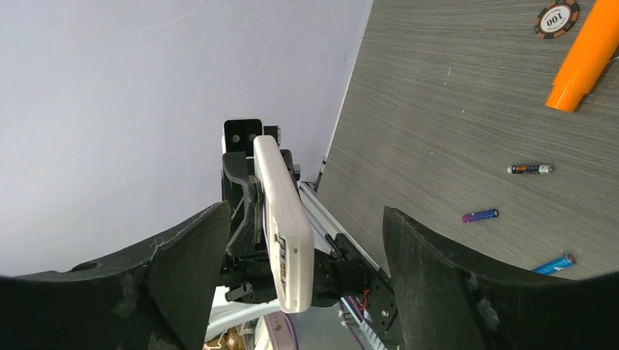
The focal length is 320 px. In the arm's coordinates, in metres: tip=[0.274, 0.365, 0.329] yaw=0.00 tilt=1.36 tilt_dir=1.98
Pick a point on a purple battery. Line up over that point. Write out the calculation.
Purple battery: pixel (488, 214)
Where the gripper would land: (595, 231)
Gap right in the image ≈ -0.096 m
Gap up in the image ≈ 0.024 m
Image right, in the arm's axes = (cos(yaw), sin(yaw)) = (cos(0.00), sin(0.00)) = (1.000, 0.000)
Image up, in the arm's axes = (-sin(yaw), cos(yaw)) = (0.000, 1.000)
Move = gap right * image right + gap up * image up = -0.096 * (1.000, 0.000) + 0.024 * (0.000, 1.000) = (-0.096, 0.024) m
Target = tip + move = (0.274, 0.365) + (-0.096, 0.024) = (0.178, 0.389) m
Distance to move = sqrt((-0.096)^2 + 0.024^2) = 0.099 m
Lined up already (within 0.02 m)? 0.099 >= 0.02, so no
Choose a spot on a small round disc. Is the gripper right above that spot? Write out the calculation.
Small round disc: pixel (558, 17)
Where the gripper would land: (595, 231)
Gap right in the image ≈ 0.009 m (measured in the arm's xy plane; from this camera angle, the point appears left of the landing spot)
Gap up in the image ≈ 0.225 m
Image right, in the arm's axes = (cos(yaw), sin(yaw)) = (cos(0.00), sin(0.00)) = (1.000, 0.000)
Image up, in the arm's axes = (-sin(yaw), cos(yaw)) = (0.000, 1.000)
Move = gap right * image right + gap up * image up = 0.009 * (1.000, 0.000) + 0.225 * (0.000, 1.000) = (0.009, 0.225) m
Target = tip + move = (0.274, 0.365) + (0.009, 0.225) = (0.283, 0.590) m
Distance to move = sqrt(0.009^2 + 0.225^2) = 0.225 m
Lined up (within 0.02 m)? 0.225 >= 0.02, so no
